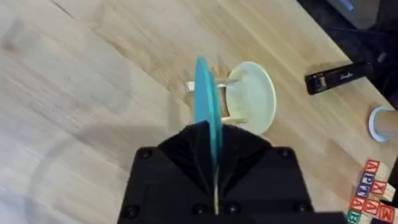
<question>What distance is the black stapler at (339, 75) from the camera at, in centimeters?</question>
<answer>Somewhere near 51.9 cm.</answer>
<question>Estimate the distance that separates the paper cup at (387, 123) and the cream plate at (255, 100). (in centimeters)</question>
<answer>Just about 36.9 cm.</answer>
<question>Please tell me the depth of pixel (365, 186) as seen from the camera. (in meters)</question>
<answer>The depth is 0.595 m.</answer>
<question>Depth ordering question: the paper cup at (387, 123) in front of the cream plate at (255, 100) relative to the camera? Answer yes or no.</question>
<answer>no</answer>
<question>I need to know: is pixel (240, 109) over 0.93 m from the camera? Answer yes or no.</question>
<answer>no</answer>
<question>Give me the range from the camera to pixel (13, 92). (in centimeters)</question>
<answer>Looks like 37.4 cm.</answer>
